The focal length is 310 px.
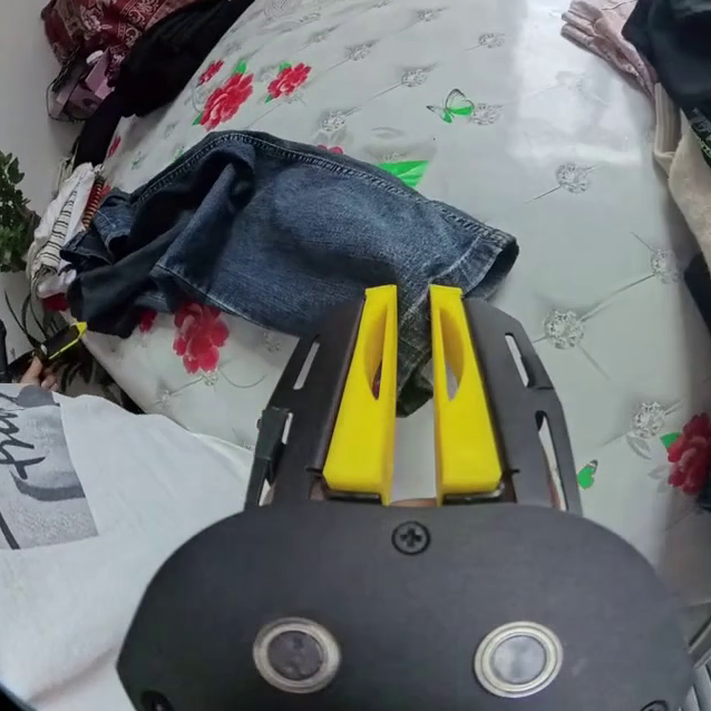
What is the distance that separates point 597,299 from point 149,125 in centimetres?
113.9

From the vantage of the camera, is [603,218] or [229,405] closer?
[603,218]

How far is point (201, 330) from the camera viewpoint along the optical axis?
460 mm

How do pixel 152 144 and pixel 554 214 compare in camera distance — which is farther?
pixel 152 144

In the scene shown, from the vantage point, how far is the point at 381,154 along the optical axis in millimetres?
332

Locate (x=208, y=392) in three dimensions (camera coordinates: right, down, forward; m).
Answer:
(-0.219, 0.061, 0.448)

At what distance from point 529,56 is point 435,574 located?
0.507m

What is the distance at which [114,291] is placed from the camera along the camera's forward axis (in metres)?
0.510

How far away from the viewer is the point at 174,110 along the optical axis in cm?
59.7

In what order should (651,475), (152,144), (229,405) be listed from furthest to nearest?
(152,144)
(229,405)
(651,475)

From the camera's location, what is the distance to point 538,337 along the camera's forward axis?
26.2 centimetres

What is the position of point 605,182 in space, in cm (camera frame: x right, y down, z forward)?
(25.9, -17.0, 22.2)

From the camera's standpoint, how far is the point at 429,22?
11.65 inches

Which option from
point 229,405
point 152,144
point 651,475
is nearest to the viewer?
point 651,475

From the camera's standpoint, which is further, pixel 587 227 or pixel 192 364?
pixel 192 364

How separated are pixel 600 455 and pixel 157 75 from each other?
3.772 ft

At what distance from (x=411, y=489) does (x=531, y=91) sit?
48.2 centimetres

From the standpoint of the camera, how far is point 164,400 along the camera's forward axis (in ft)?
1.658

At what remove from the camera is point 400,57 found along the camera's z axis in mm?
319

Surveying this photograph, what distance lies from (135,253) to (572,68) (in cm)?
74.8

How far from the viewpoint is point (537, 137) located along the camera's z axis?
249 millimetres

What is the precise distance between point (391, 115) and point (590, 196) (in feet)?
0.883

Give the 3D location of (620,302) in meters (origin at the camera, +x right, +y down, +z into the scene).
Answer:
(0.249, -0.040, 0.226)
